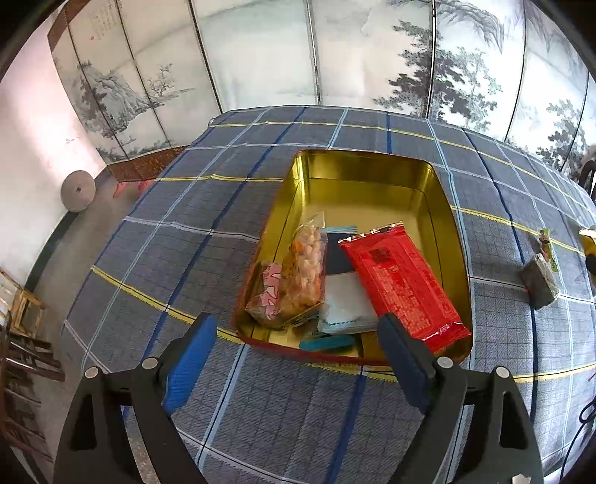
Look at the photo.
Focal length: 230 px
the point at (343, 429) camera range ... 136 mm
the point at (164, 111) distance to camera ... 993 mm
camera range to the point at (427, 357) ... 69 mm
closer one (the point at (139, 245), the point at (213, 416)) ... the point at (213, 416)
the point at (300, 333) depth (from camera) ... 189 mm
